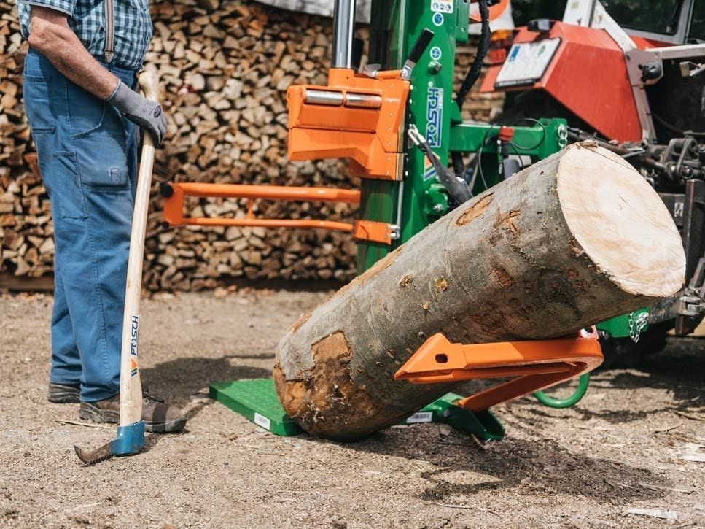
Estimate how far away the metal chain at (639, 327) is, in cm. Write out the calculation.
Edge pixels: (637, 311), (637, 342)
Real size ≈ 13.1 cm
Size in pixels = 342 − 311 = 31 px
Focal length ≈ 910 px
Distance = focal length × real size ÷ size in pixels = 910 × 13.1 ÷ 31 = 384.5 cm
